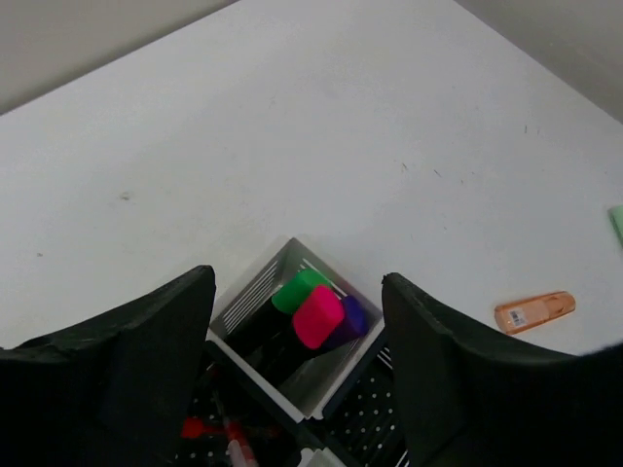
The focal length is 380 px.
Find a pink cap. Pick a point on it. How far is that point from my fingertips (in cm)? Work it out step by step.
Where the fingertips would meet: pixel (295, 279), depth ≈ 14.9 cm
Pink cap: pixel (316, 318), depth ≈ 22.9 cm
Ahead = object depth − fingertip depth = 22.9 − 14.9 = 8.0 cm
Right of the fingertips ≈ 0.9 cm
Down from the fingertips ≈ 3.2 cm
Straight-line distance = √(ahead² + right² + down²) = √(8.0² + 0.9² + 3.2²) = 8.7 cm
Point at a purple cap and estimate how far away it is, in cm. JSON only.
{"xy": [353, 328], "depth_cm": 23.0}
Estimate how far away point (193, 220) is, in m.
0.347
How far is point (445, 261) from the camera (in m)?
0.371
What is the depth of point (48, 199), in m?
0.333
